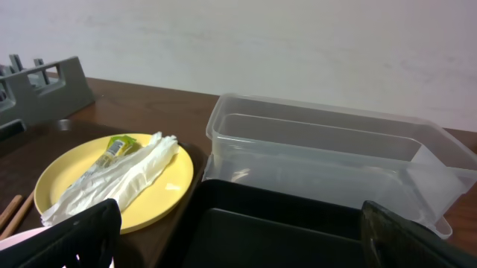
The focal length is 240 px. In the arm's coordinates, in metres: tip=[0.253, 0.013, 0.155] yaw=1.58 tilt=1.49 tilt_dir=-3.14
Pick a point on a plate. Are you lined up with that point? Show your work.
Plate: at (154, 202)
Going straight down, the gripper lands: below the image
Offset right in the image ~ -0.095 m
Offset up in the image ~ 0.156 m
Image right, in the arm's axes = (cos(yaw), sin(yaw)) = (cos(1.58), sin(1.58)) = (-0.009, 1.000)
Image up, in the arm's axes = (-sin(yaw), cos(yaw)) = (-1.000, -0.009)
Move = offset right * image right + offset up * image up = -0.095 * (-0.009, 1.000) + 0.156 * (-1.000, -0.009) = (-0.155, -0.096) m
Target = tip + move = (0.253, 0.013) + (-0.155, -0.096) = (0.098, -0.083) m
Distance to move = sqrt((-0.155)**2 + (-0.096)**2) = 0.182 m
Lined up (within 0.02 m)? 0.182 >= 0.02, so no
